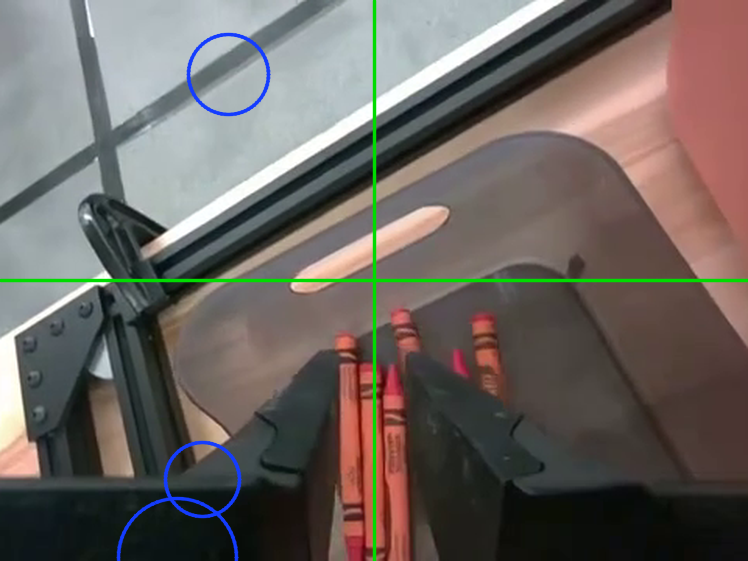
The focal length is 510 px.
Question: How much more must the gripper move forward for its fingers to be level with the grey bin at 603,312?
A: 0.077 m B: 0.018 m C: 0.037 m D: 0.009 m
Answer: A

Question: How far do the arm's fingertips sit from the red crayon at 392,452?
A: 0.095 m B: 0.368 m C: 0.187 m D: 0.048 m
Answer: A

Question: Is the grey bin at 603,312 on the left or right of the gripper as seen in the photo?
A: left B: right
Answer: B

